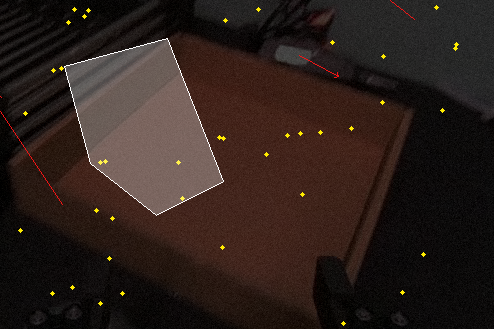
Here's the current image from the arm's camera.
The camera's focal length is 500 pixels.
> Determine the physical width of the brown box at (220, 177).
200 millimetres
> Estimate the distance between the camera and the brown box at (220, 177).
350 millimetres
